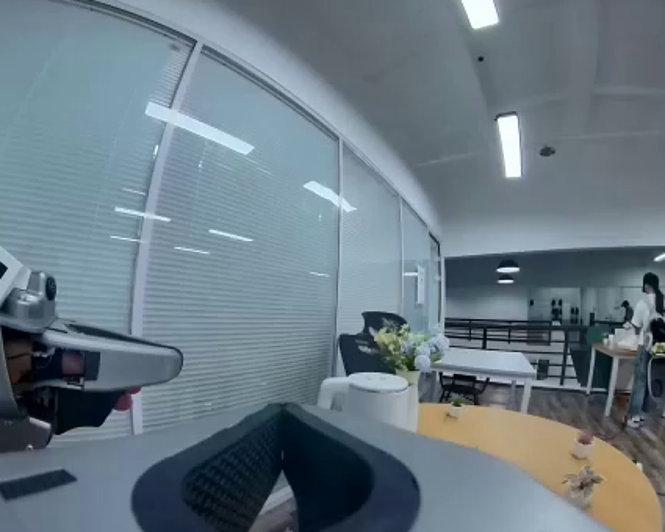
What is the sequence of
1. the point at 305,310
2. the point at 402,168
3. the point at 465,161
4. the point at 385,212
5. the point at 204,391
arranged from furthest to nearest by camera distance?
the point at 465,161, the point at 402,168, the point at 385,212, the point at 305,310, the point at 204,391

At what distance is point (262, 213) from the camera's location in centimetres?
105.3

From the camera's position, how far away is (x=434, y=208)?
352.4 centimetres

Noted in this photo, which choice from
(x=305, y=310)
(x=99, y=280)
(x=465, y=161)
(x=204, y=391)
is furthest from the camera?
(x=465, y=161)

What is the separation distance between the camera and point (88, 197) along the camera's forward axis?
1.601ft

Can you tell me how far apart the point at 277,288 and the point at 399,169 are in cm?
209.3

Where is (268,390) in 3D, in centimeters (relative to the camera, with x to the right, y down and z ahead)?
(-28.6, 58.1, 98.4)

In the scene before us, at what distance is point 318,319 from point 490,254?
10.855 feet

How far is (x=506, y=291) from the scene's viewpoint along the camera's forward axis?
448.2cm

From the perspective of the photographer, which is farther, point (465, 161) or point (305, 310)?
point (465, 161)

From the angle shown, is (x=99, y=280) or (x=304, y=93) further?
(x=304, y=93)

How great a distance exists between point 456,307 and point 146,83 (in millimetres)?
5856

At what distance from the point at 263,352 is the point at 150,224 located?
2.321ft

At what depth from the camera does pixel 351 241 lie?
5.298ft

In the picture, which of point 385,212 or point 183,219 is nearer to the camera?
point 183,219

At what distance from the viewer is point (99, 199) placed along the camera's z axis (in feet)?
1.69

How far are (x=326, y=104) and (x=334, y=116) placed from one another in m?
0.11

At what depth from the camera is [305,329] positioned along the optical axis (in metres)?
1.22

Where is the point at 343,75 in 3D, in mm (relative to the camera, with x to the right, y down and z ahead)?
(154, -1705, 1853)

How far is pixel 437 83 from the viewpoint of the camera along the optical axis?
2108 mm

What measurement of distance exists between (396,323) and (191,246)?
1.01 metres

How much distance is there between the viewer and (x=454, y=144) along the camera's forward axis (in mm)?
3066

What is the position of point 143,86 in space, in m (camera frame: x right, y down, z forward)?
(-0.688, -0.720, 0.616)
